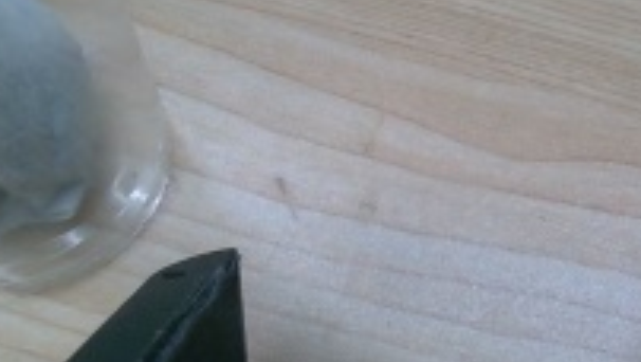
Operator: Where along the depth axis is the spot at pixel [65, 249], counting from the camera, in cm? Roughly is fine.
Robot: approximately 12 cm
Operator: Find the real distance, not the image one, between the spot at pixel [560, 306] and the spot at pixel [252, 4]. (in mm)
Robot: approximately 91 mm
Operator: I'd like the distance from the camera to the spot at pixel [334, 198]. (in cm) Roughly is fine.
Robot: approximately 12 cm
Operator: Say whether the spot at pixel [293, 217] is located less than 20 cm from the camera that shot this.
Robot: yes
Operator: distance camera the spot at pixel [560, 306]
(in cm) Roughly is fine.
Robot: approximately 11 cm
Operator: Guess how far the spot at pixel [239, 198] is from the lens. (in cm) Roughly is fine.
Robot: approximately 13 cm
